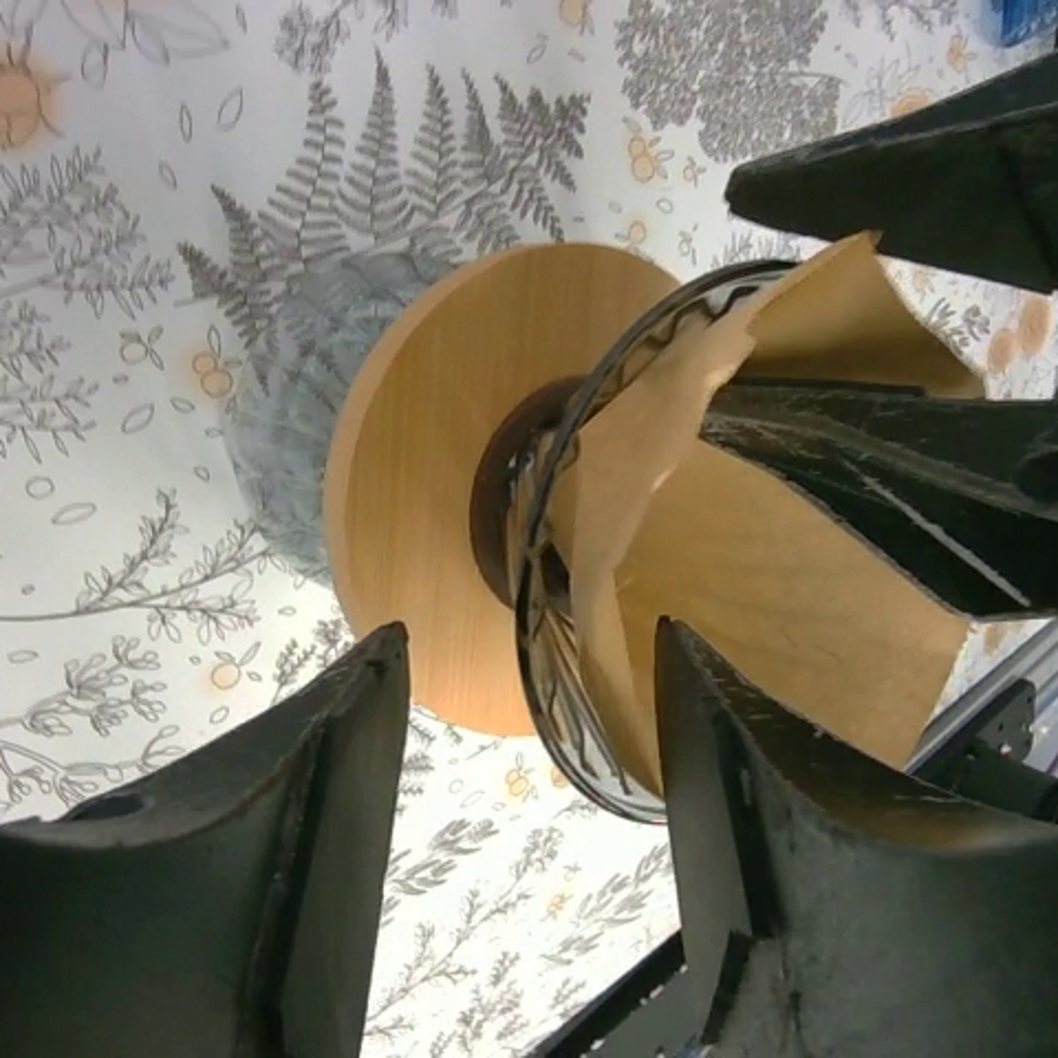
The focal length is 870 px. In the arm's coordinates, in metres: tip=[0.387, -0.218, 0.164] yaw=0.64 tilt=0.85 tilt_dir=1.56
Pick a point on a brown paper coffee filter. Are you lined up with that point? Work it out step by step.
Brown paper coffee filter: pixel (666, 527)
Going straight down, the gripper lands at: (403, 581)
Offset right in the picture ≈ 0.047 m
Offset up in the picture ≈ 0.013 m
Picture right, in the arm's axes = (cos(yaw), sin(yaw)) = (cos(0.64), sin(0.64)) = (0.802, 0.597)
Picture up, in the arm's axes = (-sin(yaw), cos(yaw)) = (-0.597, 0.802)
Move = offset right × picture right + offset up × picture up = 0.047 × (0.802, 0.597) + 0.013 × (-0.597, 0.802) = (0.030, 0.038) m
Goal = tip + move = (0.387, -0.218) + (0.030, 0.038) = (0.417, -0.180) m
Distance to move = √(0.030² + 0.038²) = 0.048 m
Lined up (within 0.02 m)? 0.048 ≥ 0.02, so no
